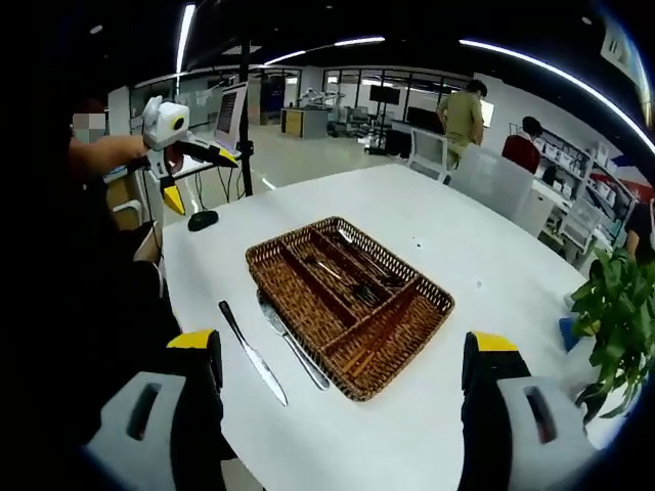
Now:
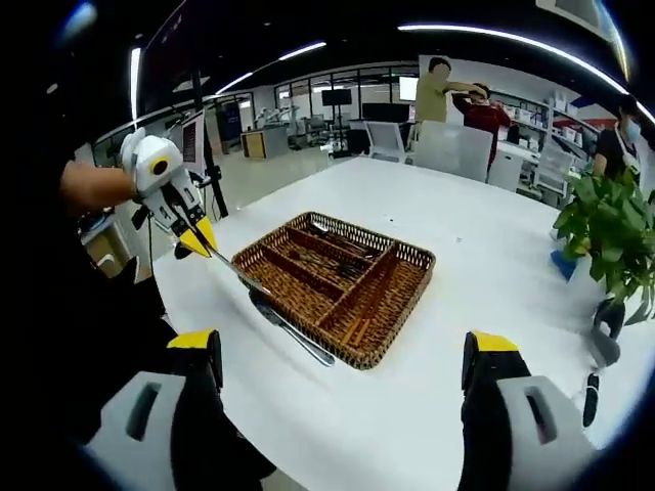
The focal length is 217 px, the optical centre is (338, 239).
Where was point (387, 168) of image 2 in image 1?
[425, 184]
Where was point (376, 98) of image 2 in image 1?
[423, 104]
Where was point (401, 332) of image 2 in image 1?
[401, 371]
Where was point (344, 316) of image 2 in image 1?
[350, 342]
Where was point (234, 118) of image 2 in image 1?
[278, 91]
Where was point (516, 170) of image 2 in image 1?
[545, 212]
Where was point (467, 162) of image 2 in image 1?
[500, 194]
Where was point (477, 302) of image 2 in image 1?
hidden
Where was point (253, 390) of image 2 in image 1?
[242, 394]
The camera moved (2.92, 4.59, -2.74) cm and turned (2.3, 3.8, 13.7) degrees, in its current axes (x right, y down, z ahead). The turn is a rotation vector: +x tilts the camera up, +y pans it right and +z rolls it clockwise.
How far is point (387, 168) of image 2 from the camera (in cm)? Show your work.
In image 1: (425, 184)
Lens distortion: too large to triangulate
Estimated depth ≈ 103.5 cm
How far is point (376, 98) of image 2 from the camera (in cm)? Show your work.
In image 1: (423, 104)
Lens distortion: too large to triangulate
Estimated depth ≈ 505.7 cm
